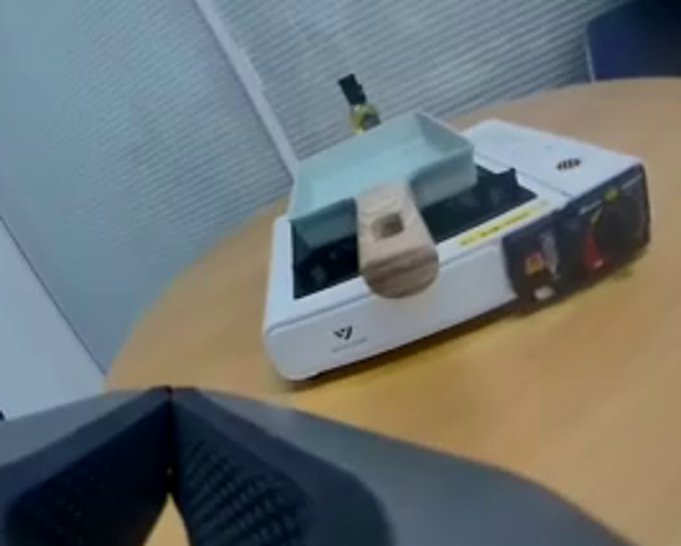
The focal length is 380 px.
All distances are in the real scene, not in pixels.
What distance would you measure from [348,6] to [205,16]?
362 millimetres

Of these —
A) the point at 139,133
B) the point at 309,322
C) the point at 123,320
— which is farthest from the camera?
the point at 123,320

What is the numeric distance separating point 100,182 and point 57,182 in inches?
6.94

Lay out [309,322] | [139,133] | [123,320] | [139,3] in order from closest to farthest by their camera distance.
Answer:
[309,322] < [139,3] < [139,133] < [123,320]

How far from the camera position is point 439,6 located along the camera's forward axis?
2.780ft

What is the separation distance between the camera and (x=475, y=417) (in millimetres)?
277

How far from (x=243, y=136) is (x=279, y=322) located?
0.80m

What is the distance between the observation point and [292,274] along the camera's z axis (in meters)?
0.37

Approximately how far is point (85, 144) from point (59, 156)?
0.381 ft

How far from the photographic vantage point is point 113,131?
0.93 m

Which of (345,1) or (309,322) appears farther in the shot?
(345,1)

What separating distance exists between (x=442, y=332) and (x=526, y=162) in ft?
0.59

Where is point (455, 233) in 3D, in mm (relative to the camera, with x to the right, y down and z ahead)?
(89, -29, 317)

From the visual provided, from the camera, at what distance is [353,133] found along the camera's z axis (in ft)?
3.27

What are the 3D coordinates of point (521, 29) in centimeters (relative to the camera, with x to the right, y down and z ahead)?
(49.5, -56.0, 88.6)

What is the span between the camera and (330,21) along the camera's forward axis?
847 mm

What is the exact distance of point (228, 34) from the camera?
0.83 meters

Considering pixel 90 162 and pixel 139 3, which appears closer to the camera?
pixel 139 3

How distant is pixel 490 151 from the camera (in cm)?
43.3

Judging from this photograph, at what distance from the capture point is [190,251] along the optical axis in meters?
1.13

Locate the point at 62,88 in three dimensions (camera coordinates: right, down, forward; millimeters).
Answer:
(-790, -543, 839)

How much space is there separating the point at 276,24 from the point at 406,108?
392mm

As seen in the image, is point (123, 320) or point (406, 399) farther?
point (123, 320)
